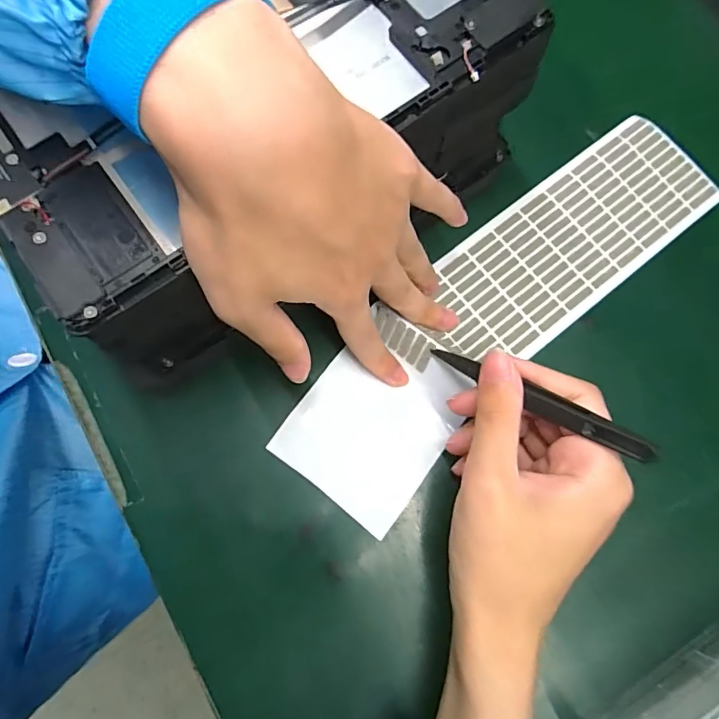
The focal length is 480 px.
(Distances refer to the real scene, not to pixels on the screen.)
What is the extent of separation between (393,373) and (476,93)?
0.474 ft

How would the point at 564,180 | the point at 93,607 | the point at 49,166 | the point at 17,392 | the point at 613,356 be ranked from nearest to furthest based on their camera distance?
the point at 49,166 → the point at 613,356 → the point at 564,180 → the point at 17,392 → the point at 93,607

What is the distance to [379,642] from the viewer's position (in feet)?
0.808

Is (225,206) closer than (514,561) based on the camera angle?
Yes

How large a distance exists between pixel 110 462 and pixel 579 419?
244mm

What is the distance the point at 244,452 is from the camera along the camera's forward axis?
0.268 metres

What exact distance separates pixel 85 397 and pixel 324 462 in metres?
0.142

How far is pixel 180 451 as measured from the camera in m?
0.266

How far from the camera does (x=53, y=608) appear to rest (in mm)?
380

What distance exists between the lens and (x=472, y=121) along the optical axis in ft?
0.789

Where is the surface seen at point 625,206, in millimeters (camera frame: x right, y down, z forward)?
(170, -98, 307)

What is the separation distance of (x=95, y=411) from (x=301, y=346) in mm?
138

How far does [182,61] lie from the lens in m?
0.131

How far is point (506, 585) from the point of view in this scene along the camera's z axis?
19.8 cm

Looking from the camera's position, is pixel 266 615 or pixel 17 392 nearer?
pixel 266 615

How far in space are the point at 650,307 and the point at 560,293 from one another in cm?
5.4

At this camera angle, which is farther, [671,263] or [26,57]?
[671,263]

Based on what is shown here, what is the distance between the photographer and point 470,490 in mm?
209

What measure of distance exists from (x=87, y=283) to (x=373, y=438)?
16.3 cm

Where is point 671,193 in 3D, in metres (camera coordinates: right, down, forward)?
(0.202, -0.107, 0.310)

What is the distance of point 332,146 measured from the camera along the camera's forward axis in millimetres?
155

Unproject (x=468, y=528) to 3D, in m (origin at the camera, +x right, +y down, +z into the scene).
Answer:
(0.047, 0.073, 0.207)

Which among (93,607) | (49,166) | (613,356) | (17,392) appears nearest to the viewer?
(49,166)
